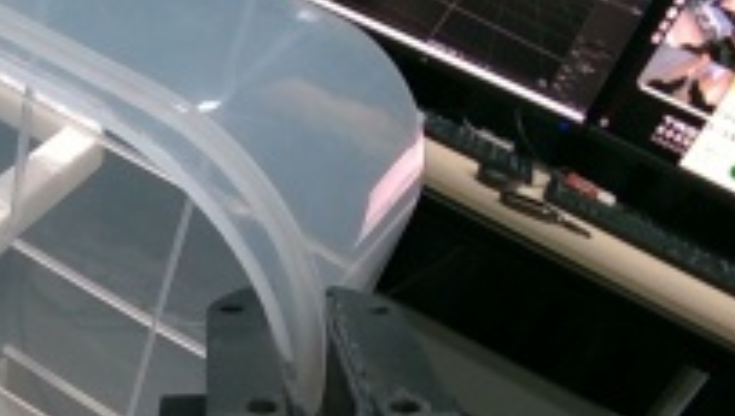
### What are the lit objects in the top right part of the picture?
They are computer screens, one of them showing a dark display with grid lines.

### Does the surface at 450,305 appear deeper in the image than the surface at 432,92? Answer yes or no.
Yes.

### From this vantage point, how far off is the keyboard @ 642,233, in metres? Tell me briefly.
The depth is 1.38m.

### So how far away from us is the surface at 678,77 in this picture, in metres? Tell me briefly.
The camera is 1.48m from the surface at 678,77.

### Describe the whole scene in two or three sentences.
A clear plastic container with a rounded corner fills the left and upper middle of the view, with dark gripper fingers at the bottom. Behind it on the right is a light-coloured desk edge with black keyboards and small items on it. Lit screens stand at the top right, and the picture is tilted and slightly blurry.

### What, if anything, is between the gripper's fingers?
The rim or wall of a clear plastic container is between the two dark fingers.

